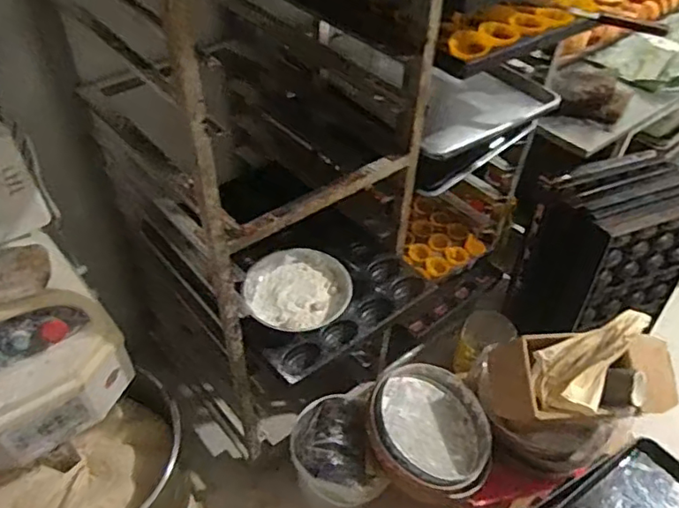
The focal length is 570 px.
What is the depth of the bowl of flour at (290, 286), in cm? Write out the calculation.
Opposite edges: (240, 291), (353, 291)
Actual size ≈ 23.9 cm
Apparent size = 353 - 240 = 113 px
Depth = focal length * actual size / apparent size = 570 * 23.9 / 113 = 120.6 cm
